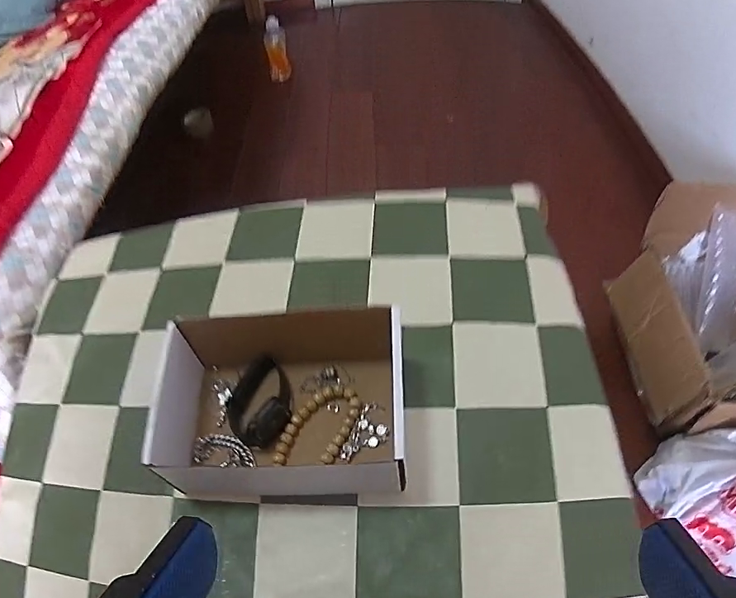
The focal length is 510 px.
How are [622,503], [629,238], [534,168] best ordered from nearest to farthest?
[622,503]
[629,238]
[534,168]

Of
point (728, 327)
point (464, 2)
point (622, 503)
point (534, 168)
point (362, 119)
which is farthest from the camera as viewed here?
point (464, 2)

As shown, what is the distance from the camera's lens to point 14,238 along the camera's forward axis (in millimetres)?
548

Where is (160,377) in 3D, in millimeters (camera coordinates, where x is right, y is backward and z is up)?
(-151, -344, -52)

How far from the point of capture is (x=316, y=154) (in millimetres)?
1301

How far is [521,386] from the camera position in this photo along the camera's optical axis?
39.0cm

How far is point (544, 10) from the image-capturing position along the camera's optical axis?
5.902 feet

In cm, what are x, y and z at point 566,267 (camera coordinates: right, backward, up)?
(41.3, -101.7, 7.5)

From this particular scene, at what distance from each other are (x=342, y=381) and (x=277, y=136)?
3.687ft

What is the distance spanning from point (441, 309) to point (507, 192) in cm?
17.5

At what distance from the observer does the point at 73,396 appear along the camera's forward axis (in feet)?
1.388

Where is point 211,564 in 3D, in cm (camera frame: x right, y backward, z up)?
(-3.7, -10.0, -5.8)

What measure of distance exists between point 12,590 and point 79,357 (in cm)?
23.4

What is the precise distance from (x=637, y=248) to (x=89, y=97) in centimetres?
116.6

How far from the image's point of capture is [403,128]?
1.345 meters

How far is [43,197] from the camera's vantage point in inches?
23.94

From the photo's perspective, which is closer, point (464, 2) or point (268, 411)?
point (268, 411)

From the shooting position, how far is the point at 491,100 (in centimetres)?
142.1

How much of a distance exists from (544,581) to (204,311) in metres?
0.370

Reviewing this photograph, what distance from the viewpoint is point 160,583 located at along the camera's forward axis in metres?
0.079

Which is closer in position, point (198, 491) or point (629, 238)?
point (198, 491)

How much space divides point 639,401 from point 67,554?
0.900 metres
